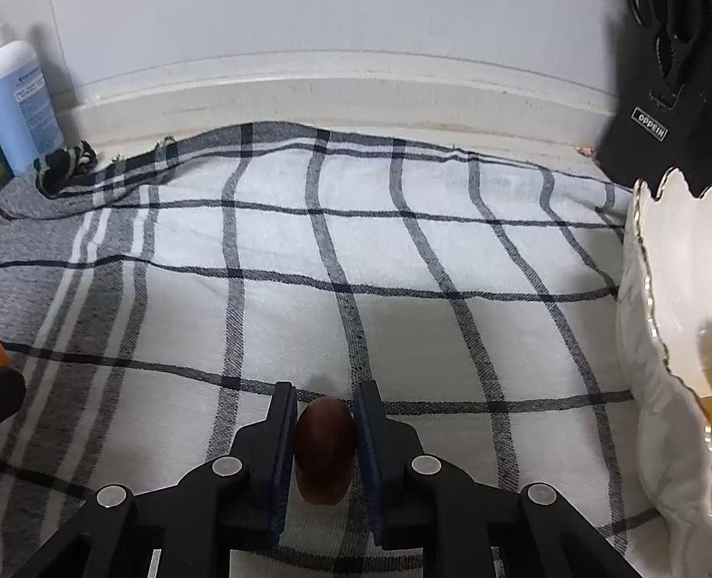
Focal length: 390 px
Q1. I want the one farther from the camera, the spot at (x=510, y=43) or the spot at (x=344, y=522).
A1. spot at (x=510, y=43)

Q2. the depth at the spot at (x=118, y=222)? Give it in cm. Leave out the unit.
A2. 21.1

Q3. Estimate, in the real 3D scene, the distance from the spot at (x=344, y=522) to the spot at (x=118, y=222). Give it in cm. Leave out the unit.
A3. 21.7

